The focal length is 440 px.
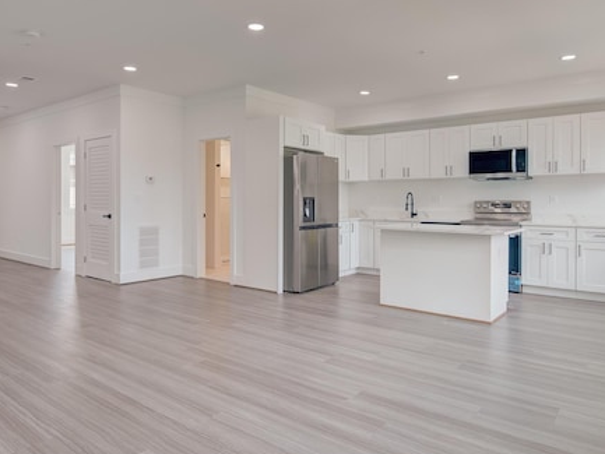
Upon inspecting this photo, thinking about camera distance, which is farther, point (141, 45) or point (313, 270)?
point (313, 270)

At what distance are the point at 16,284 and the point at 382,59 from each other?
5.87m

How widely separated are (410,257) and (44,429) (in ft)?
11.6

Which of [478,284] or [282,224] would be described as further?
[282,224]

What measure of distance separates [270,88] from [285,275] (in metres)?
2.66

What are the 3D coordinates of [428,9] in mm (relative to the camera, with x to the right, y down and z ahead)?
(1047, -1811, 3523)

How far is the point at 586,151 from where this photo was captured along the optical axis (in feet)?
17.4

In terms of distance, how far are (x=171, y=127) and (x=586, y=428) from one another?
248 inches

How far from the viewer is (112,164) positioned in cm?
641

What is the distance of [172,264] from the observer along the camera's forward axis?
701 centimetres

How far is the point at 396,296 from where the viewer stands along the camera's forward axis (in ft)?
16.1

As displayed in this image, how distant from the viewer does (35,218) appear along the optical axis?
8.10 meters

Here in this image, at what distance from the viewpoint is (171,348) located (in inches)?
145

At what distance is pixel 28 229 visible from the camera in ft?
27.3

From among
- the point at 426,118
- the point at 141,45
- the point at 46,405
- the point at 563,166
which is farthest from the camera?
the point at 426,118

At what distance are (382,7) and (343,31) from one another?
0.60 meters

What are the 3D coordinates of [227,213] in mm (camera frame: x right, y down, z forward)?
(-1404, -279, 8357)

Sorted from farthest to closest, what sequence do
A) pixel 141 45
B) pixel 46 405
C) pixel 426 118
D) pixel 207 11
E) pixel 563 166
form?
pixel 426 118 > pixel 563 166 > pixel 141 45 > pixel 207 11 > pixel 46 405

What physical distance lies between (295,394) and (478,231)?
2529mm

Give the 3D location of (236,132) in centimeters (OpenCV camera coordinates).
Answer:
(-92, -136, 623)

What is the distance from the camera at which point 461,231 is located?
433 centimetres

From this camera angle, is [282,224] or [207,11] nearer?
[207,11]

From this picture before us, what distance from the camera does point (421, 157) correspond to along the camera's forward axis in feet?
22.0
